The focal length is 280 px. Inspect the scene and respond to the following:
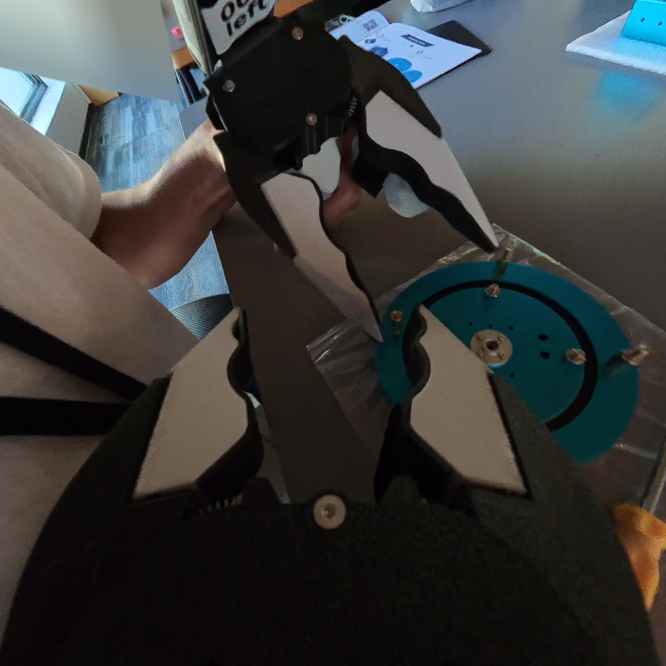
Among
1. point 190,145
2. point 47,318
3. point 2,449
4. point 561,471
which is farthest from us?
point 190,145

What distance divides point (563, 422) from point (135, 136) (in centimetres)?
373.0

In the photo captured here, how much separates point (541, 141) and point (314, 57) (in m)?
0.224

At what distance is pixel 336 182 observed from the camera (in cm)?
17.8

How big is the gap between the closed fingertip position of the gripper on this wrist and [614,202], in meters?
0.223

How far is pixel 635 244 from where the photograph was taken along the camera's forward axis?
0.596 feet

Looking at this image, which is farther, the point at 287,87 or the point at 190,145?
the point at 190,145

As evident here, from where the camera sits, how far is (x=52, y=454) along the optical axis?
4.74 inches

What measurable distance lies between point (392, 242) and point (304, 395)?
5.71 inches

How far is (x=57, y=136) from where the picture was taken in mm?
2456

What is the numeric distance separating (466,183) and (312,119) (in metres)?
0.085

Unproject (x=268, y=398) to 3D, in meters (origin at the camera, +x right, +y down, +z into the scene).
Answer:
(-0.045, 0.046, 0.196)

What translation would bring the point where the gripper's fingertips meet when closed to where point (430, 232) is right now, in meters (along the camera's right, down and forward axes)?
(0.081, -0.068, 0.078)

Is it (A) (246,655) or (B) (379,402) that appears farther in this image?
(B) (379,402)

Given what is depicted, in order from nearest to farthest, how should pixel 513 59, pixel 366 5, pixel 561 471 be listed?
pixel 561 471
pixel 513 59
pixel 366 5

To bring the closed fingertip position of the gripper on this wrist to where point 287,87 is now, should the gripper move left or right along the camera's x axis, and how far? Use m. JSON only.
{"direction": "left", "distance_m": 0.022}

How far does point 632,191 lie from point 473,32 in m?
0.348

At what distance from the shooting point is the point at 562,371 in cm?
13.5

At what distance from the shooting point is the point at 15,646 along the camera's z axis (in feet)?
0.133

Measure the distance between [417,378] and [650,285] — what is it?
0.177 m

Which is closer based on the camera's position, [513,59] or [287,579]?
[287,579]

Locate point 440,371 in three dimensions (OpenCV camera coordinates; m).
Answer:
(0.034, 0.012, 0.090)

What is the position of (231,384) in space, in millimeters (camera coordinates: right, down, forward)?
(-31, 16, 85)

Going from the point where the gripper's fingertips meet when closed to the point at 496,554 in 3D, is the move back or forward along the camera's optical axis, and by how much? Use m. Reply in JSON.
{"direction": "back", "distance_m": 0.106}

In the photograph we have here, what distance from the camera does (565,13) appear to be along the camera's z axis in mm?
340

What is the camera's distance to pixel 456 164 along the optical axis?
144 millimetres

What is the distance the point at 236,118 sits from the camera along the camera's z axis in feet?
0.456
